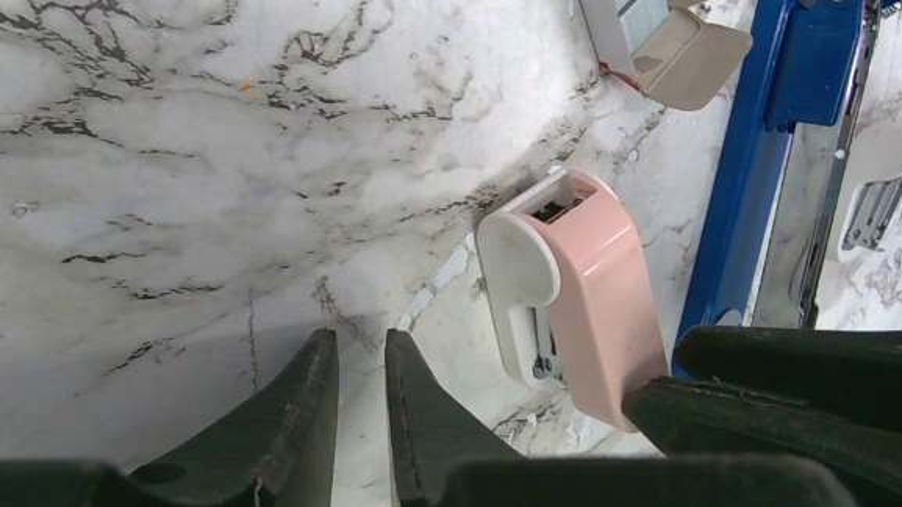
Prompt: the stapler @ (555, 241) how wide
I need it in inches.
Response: approx. 1.6 in

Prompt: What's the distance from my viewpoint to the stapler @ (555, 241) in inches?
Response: approx. 6.0 in

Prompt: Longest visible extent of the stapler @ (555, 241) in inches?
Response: approx. 2.4 in

